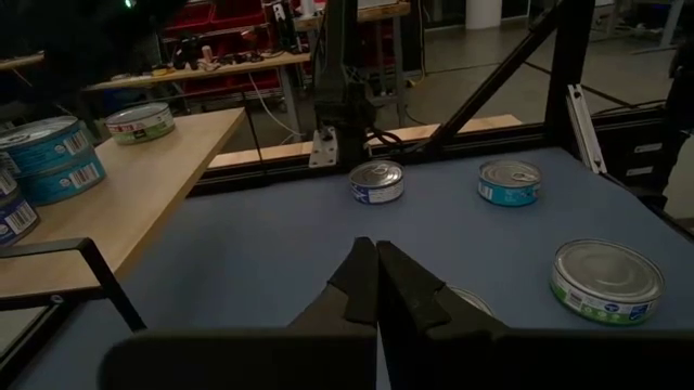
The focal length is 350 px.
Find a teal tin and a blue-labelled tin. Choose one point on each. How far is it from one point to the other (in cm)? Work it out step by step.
Teal tin: at (51, 185), depth ≈ 34.7 cm
Blue-labelled tin: at (510, 178), depth ≈ 48.9 cm
Difference in the image plane ≈ 52.3 cm
Depth difference = 48.9 − 34.7 = 14.2 cm
Distance = √(difference in the image plane² + depth difference²) = √(52.3² + 14.2²) = 54.2 cm
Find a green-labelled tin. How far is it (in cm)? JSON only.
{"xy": [141, 124], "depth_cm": 46.7}
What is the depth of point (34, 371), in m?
0.355
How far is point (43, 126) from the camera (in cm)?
37.0
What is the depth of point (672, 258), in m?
0.366
